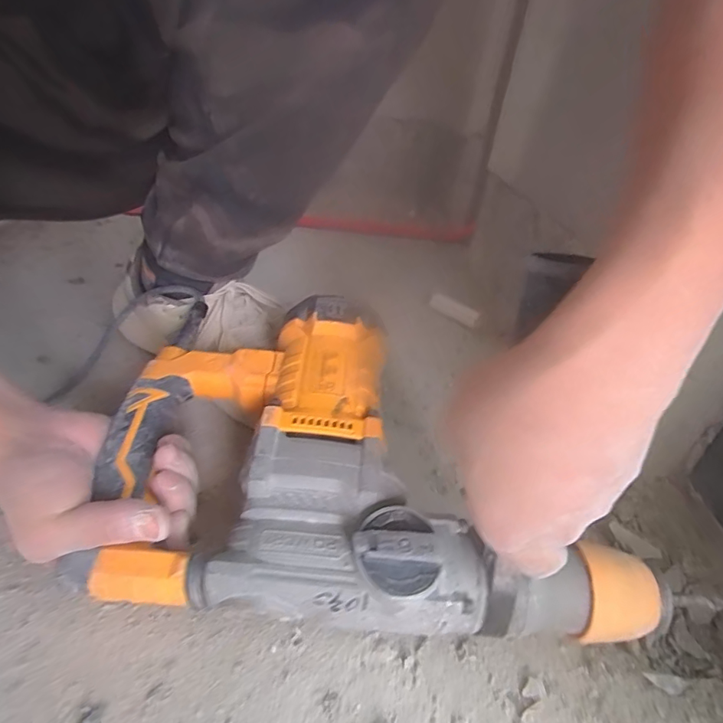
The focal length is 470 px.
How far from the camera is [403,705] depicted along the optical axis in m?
0.28

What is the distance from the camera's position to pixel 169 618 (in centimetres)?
30.2

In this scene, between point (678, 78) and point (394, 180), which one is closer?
point (678, 78)

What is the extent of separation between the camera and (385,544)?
25.1 centimetres

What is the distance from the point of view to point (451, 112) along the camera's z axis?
0.93 m

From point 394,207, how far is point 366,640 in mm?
924

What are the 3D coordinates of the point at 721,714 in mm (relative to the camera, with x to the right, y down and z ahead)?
(226, 221, 292)

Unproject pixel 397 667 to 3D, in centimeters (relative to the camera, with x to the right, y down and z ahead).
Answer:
(2.2, 19.3, 29.4)

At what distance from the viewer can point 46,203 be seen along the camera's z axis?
0.41 metres

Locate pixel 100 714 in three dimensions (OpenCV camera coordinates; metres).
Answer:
(-0.141, 0.190, 0.252)

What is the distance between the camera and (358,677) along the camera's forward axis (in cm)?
28.6

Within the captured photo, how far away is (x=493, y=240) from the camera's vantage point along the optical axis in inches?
30.05

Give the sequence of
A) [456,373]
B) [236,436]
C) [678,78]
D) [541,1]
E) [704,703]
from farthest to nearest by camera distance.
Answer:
[541,1], [456,373], [236,436], [704,703], [678,78]

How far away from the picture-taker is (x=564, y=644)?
0.32 meters

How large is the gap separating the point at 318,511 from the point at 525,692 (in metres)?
0.17

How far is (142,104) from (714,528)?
526 millimetres

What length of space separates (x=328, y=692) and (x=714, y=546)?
31.9 centimetres

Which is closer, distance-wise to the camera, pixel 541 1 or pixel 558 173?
pixel 558 173

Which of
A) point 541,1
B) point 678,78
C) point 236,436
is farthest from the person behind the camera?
point 541,1

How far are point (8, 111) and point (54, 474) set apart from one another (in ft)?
0.78

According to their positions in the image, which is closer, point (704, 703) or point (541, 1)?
point (704, 703)

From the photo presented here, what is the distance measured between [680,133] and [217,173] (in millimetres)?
258

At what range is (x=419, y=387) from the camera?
522 mm
